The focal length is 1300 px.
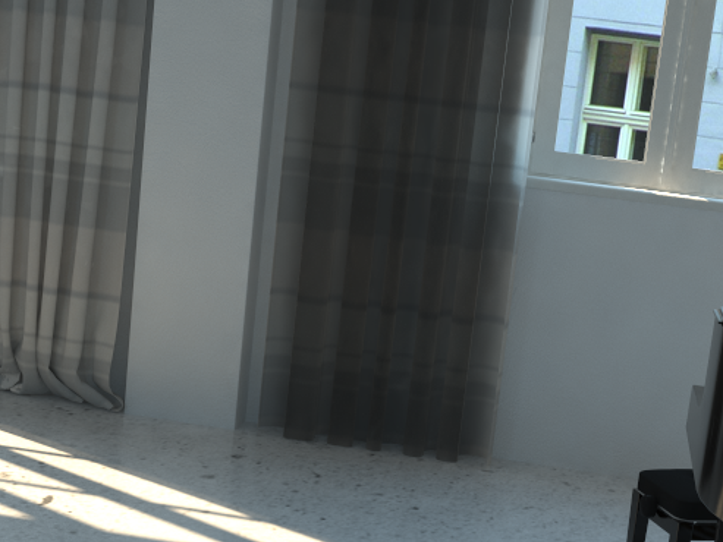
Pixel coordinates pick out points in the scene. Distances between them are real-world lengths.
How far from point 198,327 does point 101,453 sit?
0.57 meters

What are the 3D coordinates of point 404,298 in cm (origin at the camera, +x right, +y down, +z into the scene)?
(14, 9, 419)

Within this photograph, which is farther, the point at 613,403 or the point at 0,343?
the point at 0,343

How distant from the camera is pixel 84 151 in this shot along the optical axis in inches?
170

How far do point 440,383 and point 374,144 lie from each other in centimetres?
80

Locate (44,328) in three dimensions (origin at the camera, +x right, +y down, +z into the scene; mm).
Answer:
(-1021, 191, 4318)

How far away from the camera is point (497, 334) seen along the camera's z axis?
4136 millimetres

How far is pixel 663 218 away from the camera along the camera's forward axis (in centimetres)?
401

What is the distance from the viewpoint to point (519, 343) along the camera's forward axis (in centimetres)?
415

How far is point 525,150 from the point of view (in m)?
4.04

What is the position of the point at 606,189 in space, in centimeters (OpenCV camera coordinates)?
(77, -25, 403)

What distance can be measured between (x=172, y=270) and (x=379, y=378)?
0.75 m

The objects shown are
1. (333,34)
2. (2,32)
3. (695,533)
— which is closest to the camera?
(695,533)

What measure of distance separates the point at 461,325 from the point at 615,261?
53 centimetres

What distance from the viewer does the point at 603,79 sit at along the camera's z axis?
13.5 ft

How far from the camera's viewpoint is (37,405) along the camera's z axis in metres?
4.32

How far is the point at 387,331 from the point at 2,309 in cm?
128

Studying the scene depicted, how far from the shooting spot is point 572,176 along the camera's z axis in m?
4.15

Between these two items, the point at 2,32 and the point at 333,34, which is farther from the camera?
the point at 2,32

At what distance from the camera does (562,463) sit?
4.16 m

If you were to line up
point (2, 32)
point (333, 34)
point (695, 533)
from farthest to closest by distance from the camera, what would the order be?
point (2, 32)
point (333, 34)
point (695, 533)

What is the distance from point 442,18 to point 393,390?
1.19 metres

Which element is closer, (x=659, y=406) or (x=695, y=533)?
(x=695, y=533)
